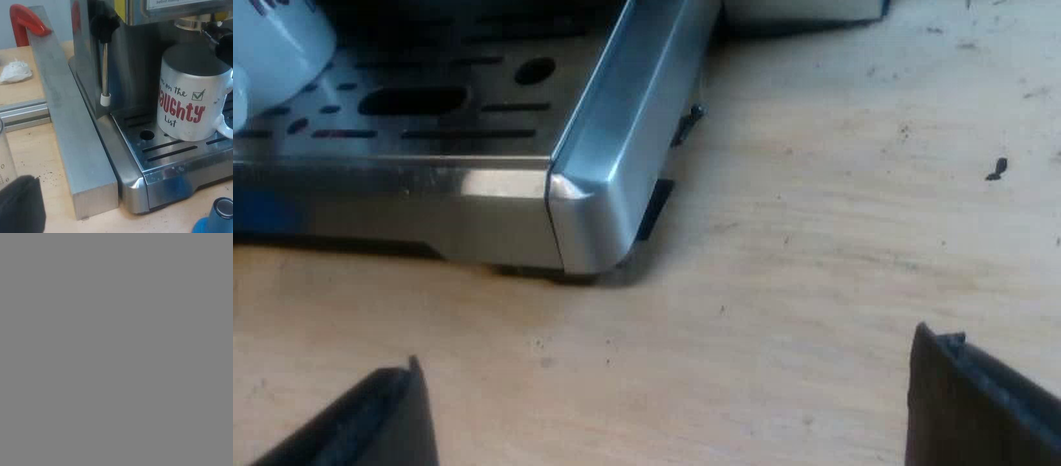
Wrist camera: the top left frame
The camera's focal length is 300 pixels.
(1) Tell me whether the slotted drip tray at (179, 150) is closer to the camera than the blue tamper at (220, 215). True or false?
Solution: false
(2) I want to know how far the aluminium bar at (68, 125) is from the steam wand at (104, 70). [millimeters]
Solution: about 91 mm
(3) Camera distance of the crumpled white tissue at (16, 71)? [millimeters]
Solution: about 560 mm
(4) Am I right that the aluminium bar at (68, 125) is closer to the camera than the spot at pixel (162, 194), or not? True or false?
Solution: false
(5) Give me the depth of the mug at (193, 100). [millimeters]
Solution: about 327 mm
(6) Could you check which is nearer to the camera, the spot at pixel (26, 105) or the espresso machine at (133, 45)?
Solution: the espresso machine at (133, 45)
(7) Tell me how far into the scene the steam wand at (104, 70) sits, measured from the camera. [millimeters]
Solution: about 362 mm
